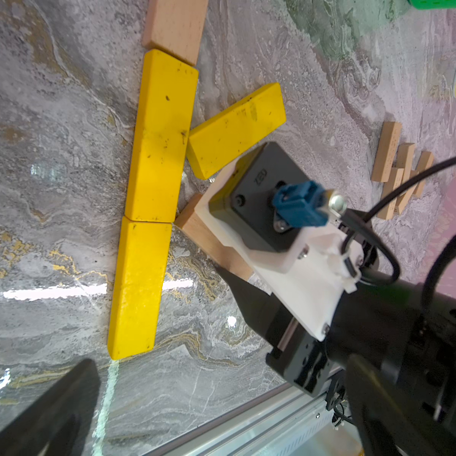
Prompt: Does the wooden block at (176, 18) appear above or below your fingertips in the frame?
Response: In the frame, the wooden block at (176, 18) is above the fingertips.

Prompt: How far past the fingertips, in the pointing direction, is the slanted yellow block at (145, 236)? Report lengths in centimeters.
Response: 7.9 cm from the fingertips.

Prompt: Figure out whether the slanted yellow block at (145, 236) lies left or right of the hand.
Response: Confirmed: left.

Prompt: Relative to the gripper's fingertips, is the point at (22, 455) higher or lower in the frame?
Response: In the frame, the point at (22, 455) appears lower than the gripper's fingertips.

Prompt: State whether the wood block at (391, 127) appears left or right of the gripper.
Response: Looks like right.

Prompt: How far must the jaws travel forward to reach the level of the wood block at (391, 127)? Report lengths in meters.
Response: Around 0.294 m to go.

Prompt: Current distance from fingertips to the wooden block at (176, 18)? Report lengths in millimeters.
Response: Something like 164 mm.

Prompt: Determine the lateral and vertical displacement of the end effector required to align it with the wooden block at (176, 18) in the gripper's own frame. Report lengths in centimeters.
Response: It's 2.5 cm left and 11.9 cm up in the gripper's frame.

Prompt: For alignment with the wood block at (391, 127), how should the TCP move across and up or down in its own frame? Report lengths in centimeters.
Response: To center the wood block at (391, 127) on the tool axis, the gripper moves 22.5 cm right and 4.2 cm up.

